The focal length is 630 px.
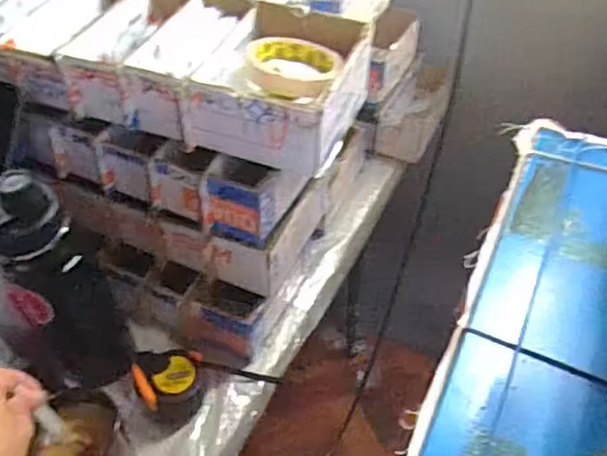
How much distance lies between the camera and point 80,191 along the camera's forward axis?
68.7cm

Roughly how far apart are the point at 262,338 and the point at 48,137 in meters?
0.323

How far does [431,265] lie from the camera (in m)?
1.068

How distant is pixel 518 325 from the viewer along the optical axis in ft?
1.705

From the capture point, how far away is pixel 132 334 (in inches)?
29.09

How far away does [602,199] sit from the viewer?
0.631 m

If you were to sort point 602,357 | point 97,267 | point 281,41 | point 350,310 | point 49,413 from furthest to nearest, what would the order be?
1. point 350,310
2. point 97,267
3. point 281,41
4. point 49,413
5. point 602,357

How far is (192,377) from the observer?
2.180ft

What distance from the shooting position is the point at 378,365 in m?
1.190

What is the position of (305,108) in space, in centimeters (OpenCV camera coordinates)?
(0.2, -10.1, 53.0)

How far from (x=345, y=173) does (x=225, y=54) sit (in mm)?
292

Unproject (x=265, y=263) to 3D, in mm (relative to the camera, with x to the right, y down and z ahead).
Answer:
(-39, 36, 645)

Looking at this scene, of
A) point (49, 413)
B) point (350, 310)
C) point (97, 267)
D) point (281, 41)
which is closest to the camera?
point (49, 413)

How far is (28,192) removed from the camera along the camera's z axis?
52.6cm

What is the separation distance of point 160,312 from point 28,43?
1.055 feet

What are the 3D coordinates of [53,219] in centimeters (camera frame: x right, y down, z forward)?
(-21.6, -0.8, 54.2)

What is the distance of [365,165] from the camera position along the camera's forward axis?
3.051 feet

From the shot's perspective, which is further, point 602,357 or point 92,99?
point 92,99

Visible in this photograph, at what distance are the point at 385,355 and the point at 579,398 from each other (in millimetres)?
712

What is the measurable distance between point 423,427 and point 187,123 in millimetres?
331

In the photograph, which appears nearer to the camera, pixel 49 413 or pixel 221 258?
pixel 49 413

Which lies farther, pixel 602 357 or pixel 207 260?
pixel 207 260

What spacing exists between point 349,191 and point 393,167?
0.082m
